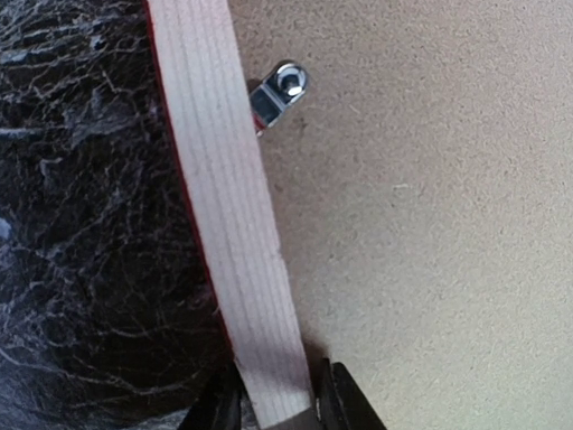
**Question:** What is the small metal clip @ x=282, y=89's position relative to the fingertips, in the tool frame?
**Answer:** 0.0 inches right, 2.7 inches up, 1.1 inches forward.

